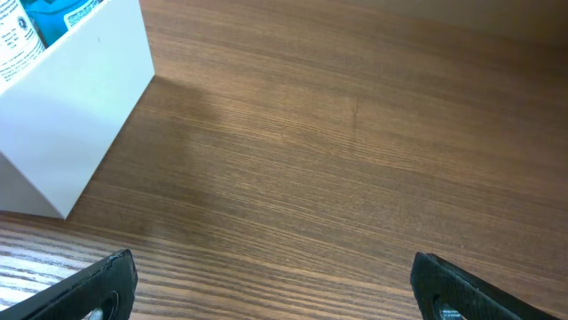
Input: Shift the hand to face the blue mouthwash bottle located at (56,14): how much over and up or down? Give it in centimeters. Use signs: + is right and up.
Output: -17.2, +8.1
Input: Find the distance between the blue mouthwash bottle located at (56,14) and the camera. Give it in centimeters.
Output: 21.6
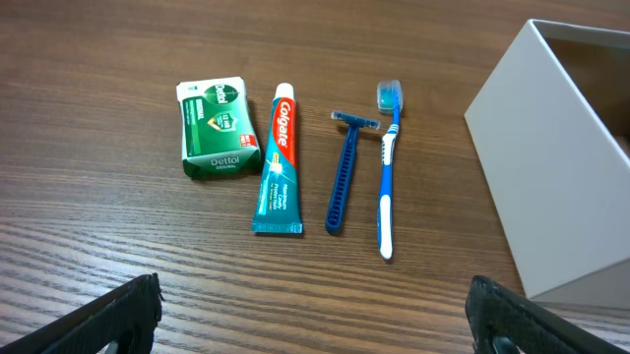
Input: Shift the hand to face the blue toothbrush located at (388,89): how much over and up or down? Give it in centimeters. Use signs: + is right and up.
Output: +7.3, +1.0
Input: Find the distance between the green soap box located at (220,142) and the camera. Give it in centimeters.
Output: 23.5
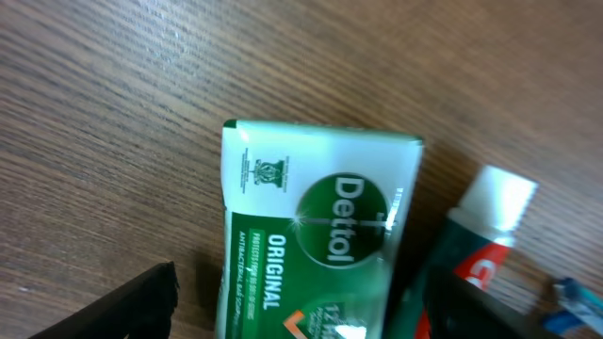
Input: Shift the hand to face the Dettol soap packet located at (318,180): how much over and up or down? Give it in centimeters. Count right and up as positive.
Output: +0.6, +3.2
Input: Find the distance between the Dettol soap packet and the camera. Give it in centimeters.
Output: 8.6
